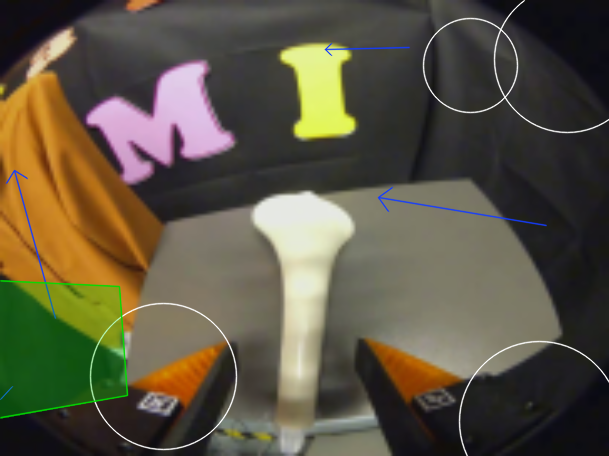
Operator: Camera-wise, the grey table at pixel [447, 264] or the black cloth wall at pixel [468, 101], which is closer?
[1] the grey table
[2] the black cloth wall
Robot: [1]
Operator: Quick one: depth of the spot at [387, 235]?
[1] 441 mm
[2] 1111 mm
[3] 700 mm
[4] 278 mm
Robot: [4]
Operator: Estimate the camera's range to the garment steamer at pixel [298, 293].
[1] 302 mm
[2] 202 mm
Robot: [2]
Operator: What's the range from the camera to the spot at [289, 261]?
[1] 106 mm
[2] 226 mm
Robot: [2]
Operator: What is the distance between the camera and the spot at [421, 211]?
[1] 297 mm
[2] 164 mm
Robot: [1]
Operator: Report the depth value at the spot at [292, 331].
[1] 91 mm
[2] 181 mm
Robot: [2]
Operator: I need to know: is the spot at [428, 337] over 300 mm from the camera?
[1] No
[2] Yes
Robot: [1]
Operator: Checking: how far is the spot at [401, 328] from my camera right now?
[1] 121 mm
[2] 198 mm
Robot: [2]
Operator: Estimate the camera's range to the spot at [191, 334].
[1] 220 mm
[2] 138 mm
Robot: [1]
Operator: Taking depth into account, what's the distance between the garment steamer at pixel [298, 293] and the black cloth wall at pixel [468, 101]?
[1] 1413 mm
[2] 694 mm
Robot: [2]
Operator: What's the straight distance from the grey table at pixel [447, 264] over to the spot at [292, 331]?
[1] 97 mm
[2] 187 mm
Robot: [2]
